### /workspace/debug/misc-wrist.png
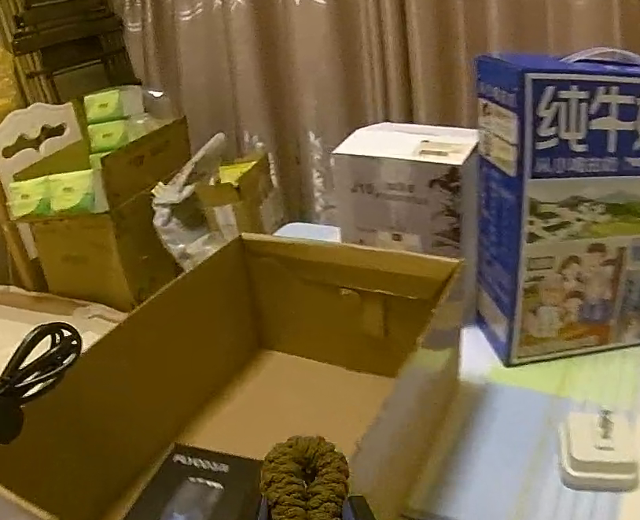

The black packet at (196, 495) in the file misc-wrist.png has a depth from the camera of 36.3 cm.
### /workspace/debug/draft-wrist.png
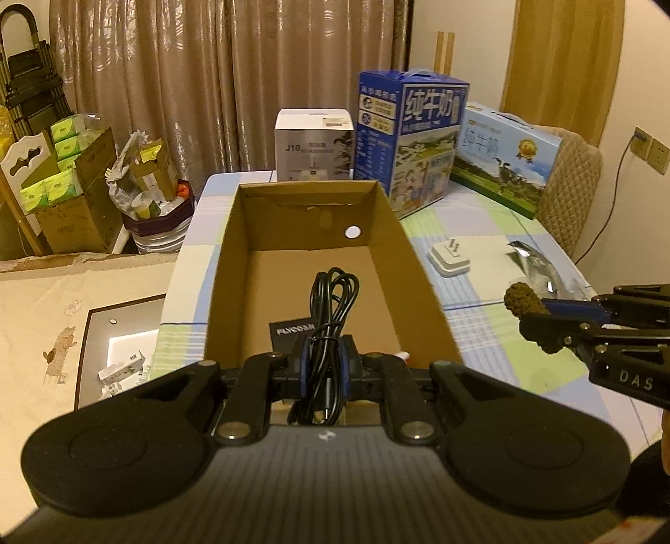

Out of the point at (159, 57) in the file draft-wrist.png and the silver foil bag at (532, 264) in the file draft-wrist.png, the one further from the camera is the point at (159, 57) in the file draft-wrist.png.
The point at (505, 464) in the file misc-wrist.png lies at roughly 42.7 cm from the camera.
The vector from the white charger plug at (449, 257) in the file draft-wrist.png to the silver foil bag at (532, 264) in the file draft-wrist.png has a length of 17.0 cm.
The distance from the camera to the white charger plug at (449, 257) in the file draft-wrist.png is 49.1 cm.
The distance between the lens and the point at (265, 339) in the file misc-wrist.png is 59.1 cm.
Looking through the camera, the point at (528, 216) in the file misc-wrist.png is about 47.2 cm away.
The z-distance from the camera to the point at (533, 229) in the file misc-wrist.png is 47.7 cm.
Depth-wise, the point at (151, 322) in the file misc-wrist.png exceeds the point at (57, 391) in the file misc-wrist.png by 8.8 cm.
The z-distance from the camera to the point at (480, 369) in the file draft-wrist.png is 36.8 cm.
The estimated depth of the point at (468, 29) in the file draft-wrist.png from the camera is 71.3 cm.
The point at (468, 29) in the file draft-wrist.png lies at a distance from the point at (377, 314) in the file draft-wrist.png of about 95.6 cm.
